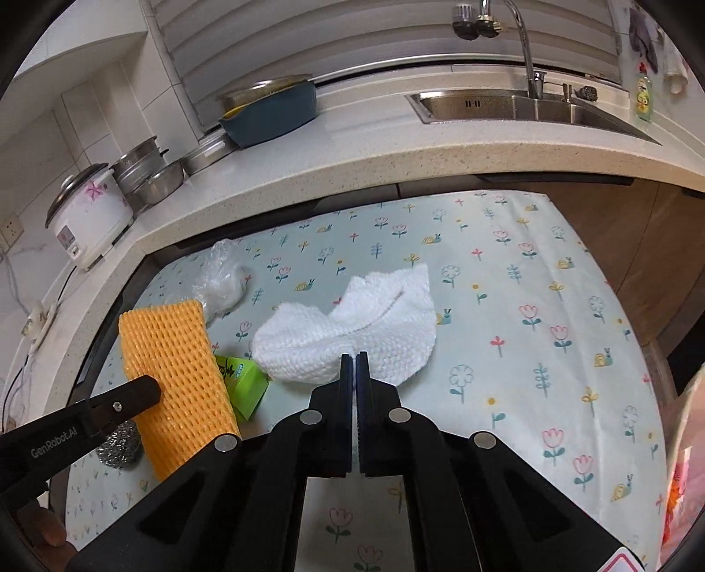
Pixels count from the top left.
The depth offset of the point at (224,317) relative to the point at (556,404) is 15.0 centimetres.
The sink near (520,108) sits 53.5 centimetres from the camera.
Comparing the point at (322,276) and the point at (315,338), the smaller distance from the camera belongs to the point at (315,338).
